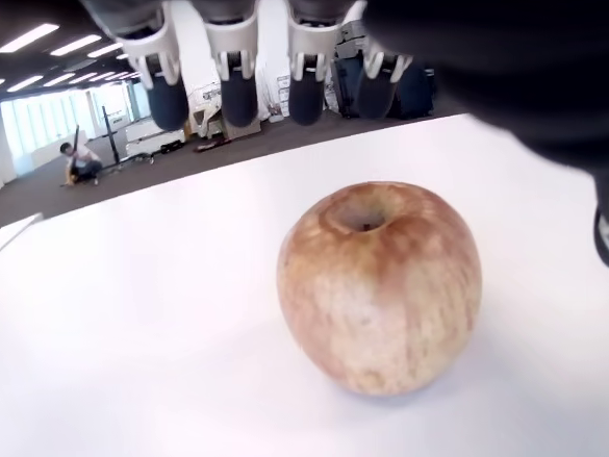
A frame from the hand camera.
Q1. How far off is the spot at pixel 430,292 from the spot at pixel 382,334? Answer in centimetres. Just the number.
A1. 2.2

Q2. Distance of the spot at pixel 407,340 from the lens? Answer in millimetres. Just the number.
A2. 144

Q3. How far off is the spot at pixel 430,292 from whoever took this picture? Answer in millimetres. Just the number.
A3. 143

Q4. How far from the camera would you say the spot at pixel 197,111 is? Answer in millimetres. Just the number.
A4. 5195

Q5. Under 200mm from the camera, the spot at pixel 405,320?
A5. Yep.

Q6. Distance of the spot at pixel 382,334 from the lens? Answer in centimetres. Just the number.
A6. 14.3

